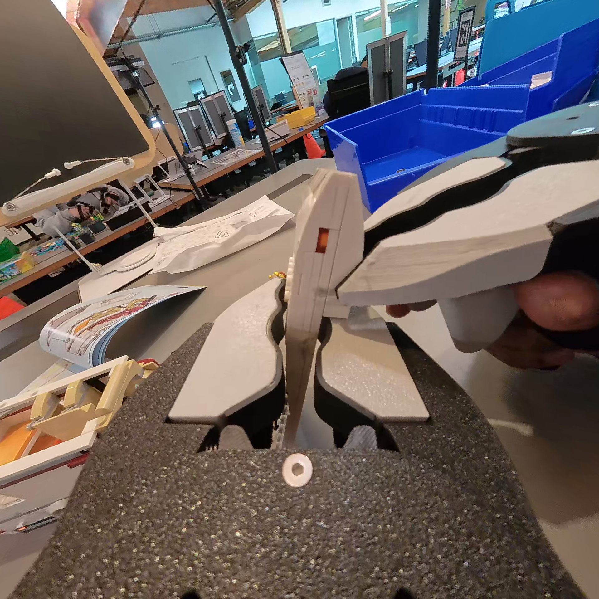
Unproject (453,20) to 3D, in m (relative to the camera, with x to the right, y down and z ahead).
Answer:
(2.837, -5.136, 4.630)

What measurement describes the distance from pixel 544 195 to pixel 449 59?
4215 mm

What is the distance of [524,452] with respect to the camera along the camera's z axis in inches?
5.33

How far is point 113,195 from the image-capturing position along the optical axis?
187.2 centimetres

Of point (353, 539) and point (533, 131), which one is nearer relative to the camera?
point (353, 539)

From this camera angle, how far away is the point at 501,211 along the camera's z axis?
2.93 inches

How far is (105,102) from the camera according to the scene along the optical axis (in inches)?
17.87

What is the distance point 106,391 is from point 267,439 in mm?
104

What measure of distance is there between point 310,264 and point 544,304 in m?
0.07

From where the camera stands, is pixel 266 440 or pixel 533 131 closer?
pixel 533 131

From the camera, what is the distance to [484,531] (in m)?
0.04

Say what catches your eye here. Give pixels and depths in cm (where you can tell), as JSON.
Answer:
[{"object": "white paper bag", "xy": [220, 236]}, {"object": "open instruction booklet", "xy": [107, 311], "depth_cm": 29.5}, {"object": "grey table", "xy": [226, 279], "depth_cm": 36.6}, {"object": "blue bin", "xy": [421, 155], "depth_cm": 51.7}, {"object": "white brick-built panel", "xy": [327, 233], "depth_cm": 7.9}]

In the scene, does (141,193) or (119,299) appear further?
(141,193)

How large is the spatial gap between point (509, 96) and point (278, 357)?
1.526 ft

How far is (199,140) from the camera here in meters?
2.28

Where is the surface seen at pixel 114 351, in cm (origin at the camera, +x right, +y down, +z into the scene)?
(-22.6, 6.4, 30.8)

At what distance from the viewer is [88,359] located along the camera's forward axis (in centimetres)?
24.5

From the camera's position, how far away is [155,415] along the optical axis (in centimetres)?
6.4
